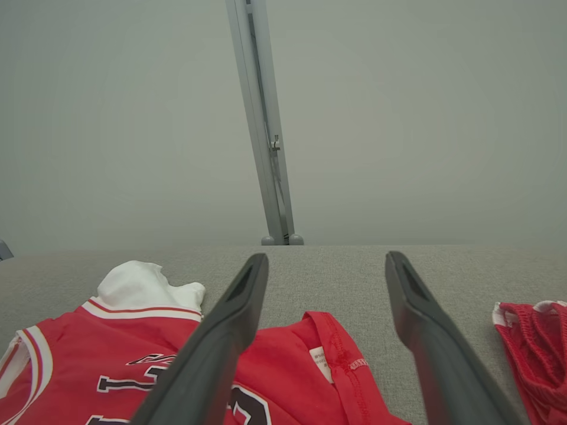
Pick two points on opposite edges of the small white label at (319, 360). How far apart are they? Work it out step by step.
Actual size ≈ 2.5 cm
Opposite edges: (315, 348), (326, 378)
Size in pixels = √((326 − 315)² + (378 − 348)²) = 32 px
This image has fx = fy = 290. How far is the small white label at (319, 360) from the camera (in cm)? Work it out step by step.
Distance from the camera = focal length × actual size / size in pixels = 290 × 2.5 / 32 = 22.7 cm
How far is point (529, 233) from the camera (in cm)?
69.5
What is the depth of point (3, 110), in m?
0.725
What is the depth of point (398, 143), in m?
0.645
